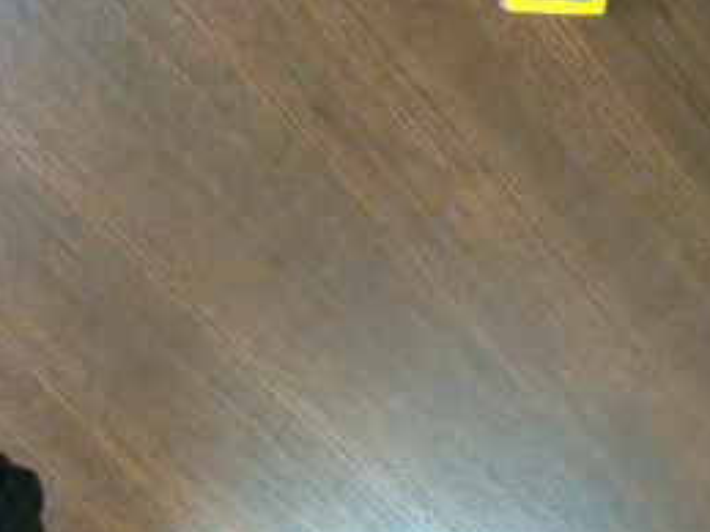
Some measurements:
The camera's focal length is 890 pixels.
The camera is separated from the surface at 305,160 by thirty-one centimetres.
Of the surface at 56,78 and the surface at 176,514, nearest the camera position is the surface at 56,78.
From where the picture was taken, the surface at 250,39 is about thirty centimetres away.
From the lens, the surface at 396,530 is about thirty-five centimetres away.
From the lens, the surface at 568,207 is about thirty-one centimetres away.
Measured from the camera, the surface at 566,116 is thirty centimetres away.
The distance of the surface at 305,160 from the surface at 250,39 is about four centimetres.
